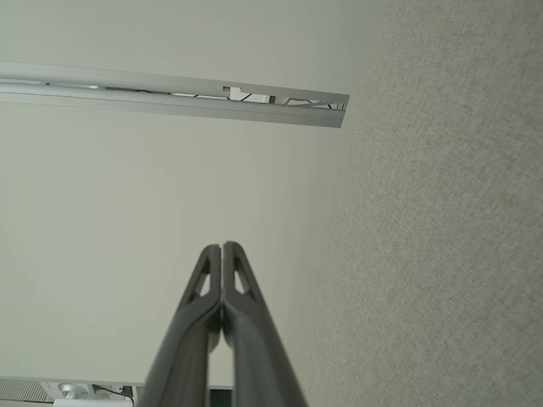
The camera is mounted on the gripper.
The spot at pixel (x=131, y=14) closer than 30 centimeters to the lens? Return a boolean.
false

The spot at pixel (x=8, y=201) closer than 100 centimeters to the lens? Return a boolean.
true

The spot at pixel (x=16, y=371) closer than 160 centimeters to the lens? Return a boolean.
true

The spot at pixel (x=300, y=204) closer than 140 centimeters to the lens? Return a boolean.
true

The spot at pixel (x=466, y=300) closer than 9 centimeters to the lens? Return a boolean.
false

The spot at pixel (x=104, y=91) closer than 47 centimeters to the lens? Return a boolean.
false

